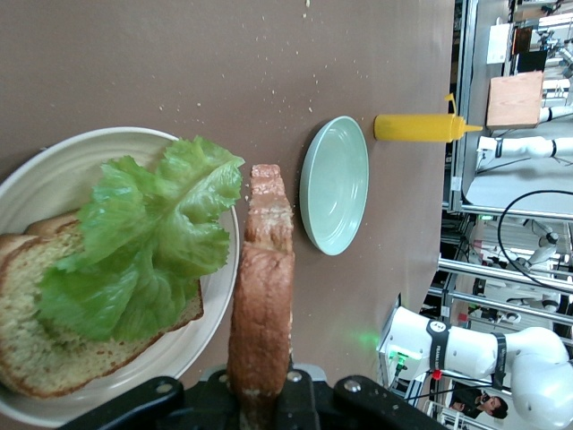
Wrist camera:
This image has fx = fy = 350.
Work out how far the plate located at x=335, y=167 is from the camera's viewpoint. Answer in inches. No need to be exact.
Around 21 inches.

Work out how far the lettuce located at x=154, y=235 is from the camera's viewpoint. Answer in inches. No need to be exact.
Around 9 inches.

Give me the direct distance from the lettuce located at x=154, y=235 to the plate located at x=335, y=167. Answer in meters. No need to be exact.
Around 0.35 meters.

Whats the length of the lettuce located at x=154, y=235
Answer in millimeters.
Around 158 millimeters.

